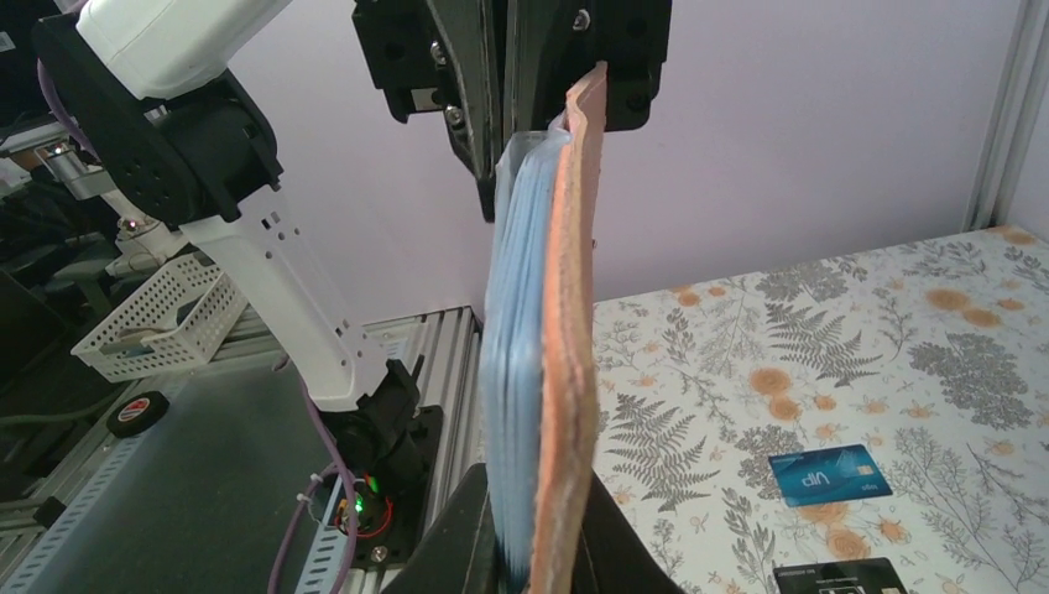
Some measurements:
To fit around the blue card, the fingers should spread 0.048 metres.
From the viewpoint of this photo, the blue card is 0.468 metres away.
The length of the blue card is about 0.086 metres.
